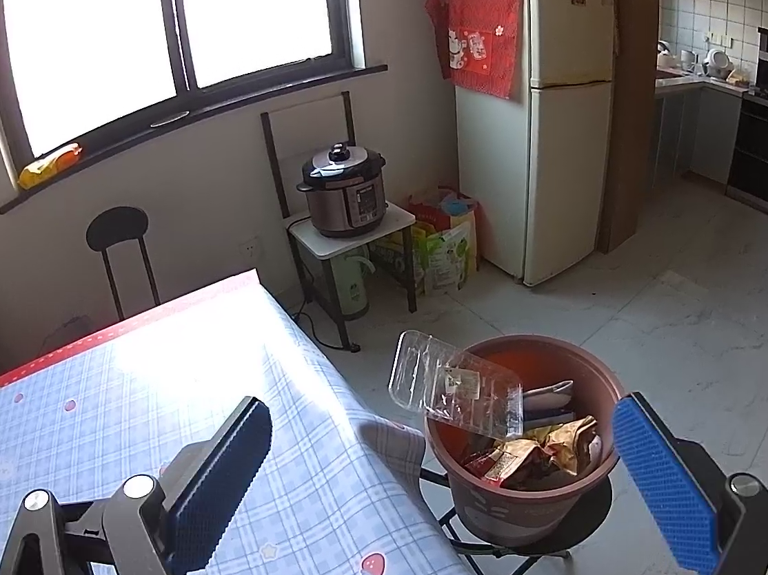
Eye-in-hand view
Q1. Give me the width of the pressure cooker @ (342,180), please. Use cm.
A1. 28.2 cm

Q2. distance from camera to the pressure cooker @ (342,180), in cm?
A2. 129.9 cm

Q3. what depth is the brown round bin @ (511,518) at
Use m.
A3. 0.479 m

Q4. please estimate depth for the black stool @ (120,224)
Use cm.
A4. 104.7 cm

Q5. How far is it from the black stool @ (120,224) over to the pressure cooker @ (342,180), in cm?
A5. 74.5 cm

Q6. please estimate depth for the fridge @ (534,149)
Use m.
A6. 1.471 m

